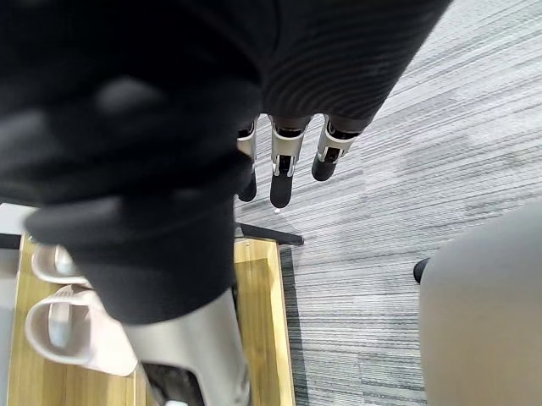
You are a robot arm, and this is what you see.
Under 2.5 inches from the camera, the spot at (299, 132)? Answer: No.
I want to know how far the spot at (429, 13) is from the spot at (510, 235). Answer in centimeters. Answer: Approximately 15.1 centimeters.
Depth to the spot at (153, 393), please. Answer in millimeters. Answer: It's roughly 64 millimeters from the lens.
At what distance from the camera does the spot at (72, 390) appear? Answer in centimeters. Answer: Depth: 40.9 centimeters.
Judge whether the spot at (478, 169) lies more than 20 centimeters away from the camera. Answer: Yes.
